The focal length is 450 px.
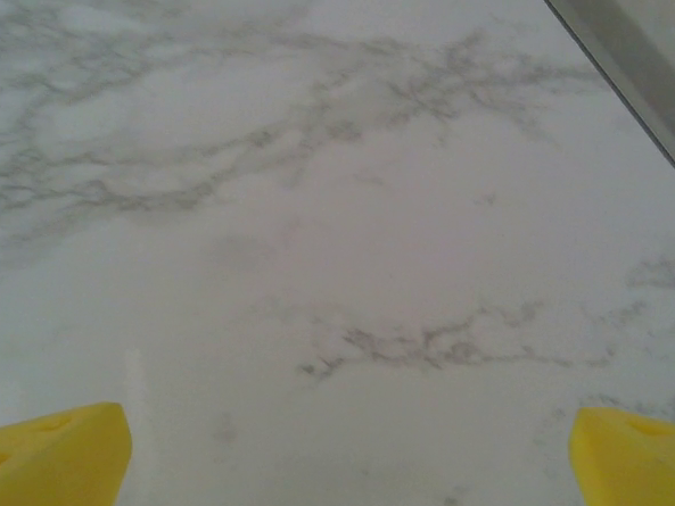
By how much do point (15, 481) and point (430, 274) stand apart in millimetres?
142

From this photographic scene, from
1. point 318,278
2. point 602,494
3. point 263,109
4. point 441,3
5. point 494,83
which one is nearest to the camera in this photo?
point 602,494

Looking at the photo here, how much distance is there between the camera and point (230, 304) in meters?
0.163

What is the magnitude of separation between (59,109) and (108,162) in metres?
0.038

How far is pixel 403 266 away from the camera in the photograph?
0.177 m

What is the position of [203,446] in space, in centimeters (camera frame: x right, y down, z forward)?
(-4.2, 6.1, 14.1)

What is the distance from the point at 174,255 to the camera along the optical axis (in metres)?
0.170

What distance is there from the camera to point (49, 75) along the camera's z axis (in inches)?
8.11

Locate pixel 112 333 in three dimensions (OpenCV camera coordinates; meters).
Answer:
(-0.077, 0.028, 0.155)

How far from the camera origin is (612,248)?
19.1 centimetres

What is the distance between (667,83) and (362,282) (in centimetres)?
23.4

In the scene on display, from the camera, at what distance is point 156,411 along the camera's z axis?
144 mm

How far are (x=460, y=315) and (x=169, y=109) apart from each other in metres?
0.155

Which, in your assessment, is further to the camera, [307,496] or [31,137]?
[31,137]

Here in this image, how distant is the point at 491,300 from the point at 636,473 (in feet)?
0.341

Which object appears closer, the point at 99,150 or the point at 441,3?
the point at 99,150

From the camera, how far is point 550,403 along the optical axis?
0.157 metres

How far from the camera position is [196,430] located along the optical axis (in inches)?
5.62

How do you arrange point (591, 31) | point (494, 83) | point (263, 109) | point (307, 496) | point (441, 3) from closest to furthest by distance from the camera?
point (307, 496), point (263, 109), point (494, 83), point (441, 3), point (591, 31)

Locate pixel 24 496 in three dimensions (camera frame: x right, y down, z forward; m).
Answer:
(-0.047, 0.036, 0.067)

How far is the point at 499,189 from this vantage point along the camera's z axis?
0.658 ft

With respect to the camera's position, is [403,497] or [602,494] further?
[403,497]

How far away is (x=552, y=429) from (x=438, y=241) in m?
0.080
